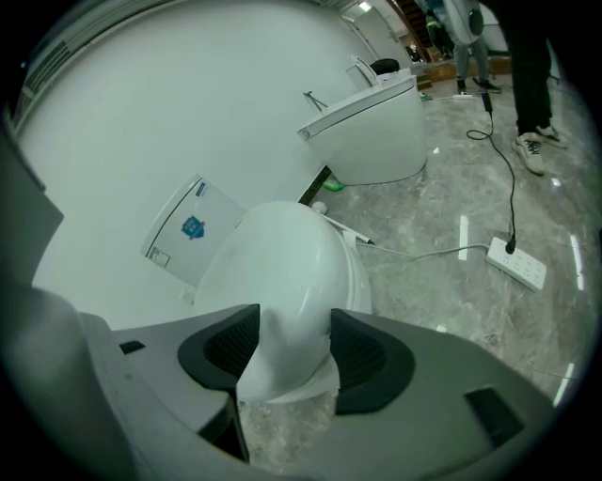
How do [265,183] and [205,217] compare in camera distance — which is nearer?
[205,217]

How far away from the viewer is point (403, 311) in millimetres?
371

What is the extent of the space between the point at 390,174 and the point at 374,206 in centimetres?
20.9

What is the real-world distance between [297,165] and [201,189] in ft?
2.710

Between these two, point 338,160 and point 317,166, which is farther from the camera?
point 317,166

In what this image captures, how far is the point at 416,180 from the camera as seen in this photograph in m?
0.591

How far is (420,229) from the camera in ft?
1.542

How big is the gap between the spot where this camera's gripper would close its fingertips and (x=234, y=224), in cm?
44.3

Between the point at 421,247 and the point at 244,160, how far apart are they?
1.055 metres

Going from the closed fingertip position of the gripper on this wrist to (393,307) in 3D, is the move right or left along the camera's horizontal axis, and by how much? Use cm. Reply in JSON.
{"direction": "right", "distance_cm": 32.6}

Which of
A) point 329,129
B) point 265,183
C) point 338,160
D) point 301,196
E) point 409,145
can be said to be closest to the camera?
point 409,145

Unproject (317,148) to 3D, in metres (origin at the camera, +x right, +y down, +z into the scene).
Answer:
(0.118, -0.565, 0.792)

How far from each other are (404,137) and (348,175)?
0.421m

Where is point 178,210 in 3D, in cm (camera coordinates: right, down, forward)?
(-38.1, -9.2, 36.8)

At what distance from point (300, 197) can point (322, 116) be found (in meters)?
0.602

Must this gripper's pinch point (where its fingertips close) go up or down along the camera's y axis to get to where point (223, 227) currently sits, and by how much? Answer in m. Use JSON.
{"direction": "up", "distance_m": 0.094}

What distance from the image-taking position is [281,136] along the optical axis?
932 millimetres

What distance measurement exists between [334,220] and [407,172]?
1.624 ft

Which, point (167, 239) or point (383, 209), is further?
point (383, 209)

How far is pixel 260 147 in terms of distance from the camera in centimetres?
86.3

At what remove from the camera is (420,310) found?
0.335 metres

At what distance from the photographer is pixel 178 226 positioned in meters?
0.372

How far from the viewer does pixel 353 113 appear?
1.564 ft

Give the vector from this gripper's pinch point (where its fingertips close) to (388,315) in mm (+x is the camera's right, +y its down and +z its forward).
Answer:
(306, 200, 291)

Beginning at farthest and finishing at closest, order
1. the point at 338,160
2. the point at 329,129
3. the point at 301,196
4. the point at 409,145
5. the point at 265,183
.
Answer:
the point at 301,196 > the point at 265,183 > the point at 338,160 > the point at 329,129 > the point at 409,145

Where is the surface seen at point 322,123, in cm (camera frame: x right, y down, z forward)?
(12.1, -59.6, 60.5)

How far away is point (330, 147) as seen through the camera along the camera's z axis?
731mm
